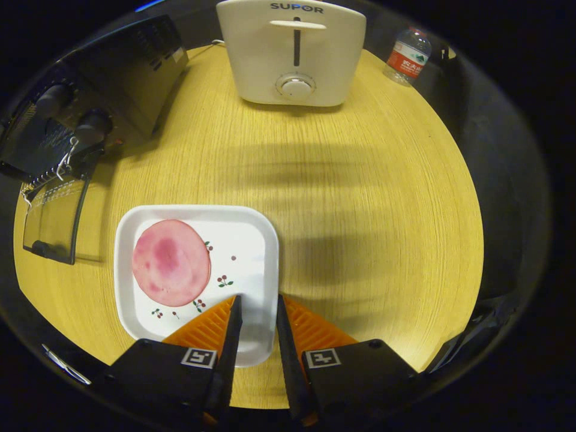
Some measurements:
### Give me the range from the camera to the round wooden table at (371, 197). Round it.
approx. 0.16 m

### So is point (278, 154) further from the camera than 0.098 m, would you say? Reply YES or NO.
YES

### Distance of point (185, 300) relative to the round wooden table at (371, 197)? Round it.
approx. 0.19 m

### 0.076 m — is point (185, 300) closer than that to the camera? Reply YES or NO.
NO

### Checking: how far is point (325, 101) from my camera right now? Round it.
approx. 0.18 m

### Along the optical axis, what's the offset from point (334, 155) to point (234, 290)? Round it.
approx. -0.03 m

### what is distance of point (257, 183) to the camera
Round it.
approx. 0.16 m

